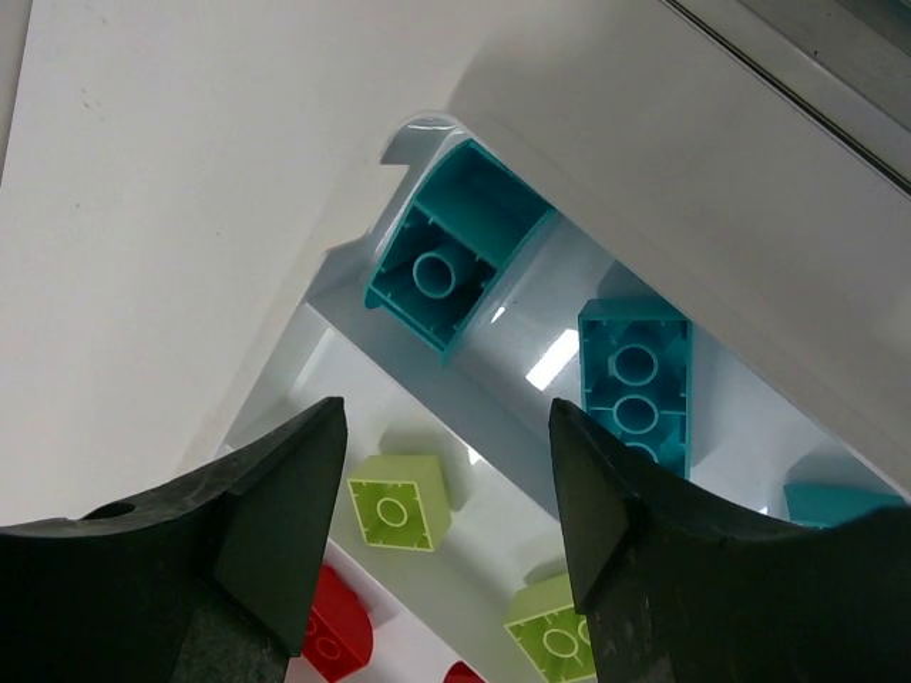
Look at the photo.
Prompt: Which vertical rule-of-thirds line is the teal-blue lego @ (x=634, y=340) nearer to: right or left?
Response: right

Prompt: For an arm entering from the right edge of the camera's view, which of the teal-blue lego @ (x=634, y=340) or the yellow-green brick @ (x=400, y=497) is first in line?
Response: the teal-blue lego

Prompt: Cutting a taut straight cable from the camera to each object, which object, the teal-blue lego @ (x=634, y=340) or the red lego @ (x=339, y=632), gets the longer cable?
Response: the red lego

